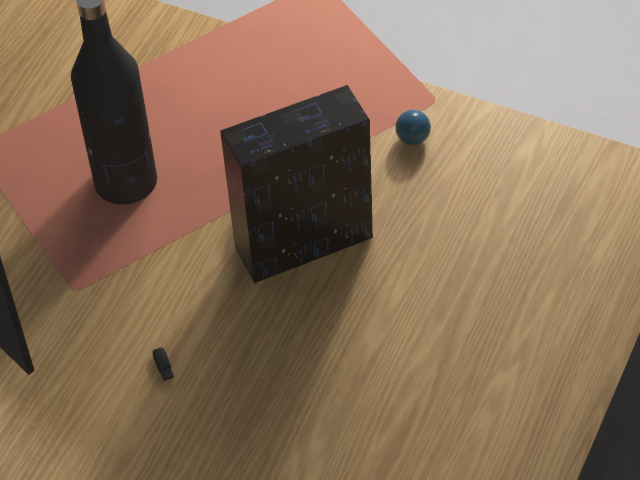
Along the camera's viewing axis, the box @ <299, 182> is 191 cm out.
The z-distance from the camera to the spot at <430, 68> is 344 cm.
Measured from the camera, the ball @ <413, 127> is 210 cm away.
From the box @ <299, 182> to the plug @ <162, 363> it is 25 cm.
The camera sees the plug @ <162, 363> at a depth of 194 cm.
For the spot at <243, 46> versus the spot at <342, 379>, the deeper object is the spot at <243, 46>.
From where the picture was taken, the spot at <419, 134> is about 210 cm away.
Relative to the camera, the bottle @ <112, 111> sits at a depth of 196 cm.
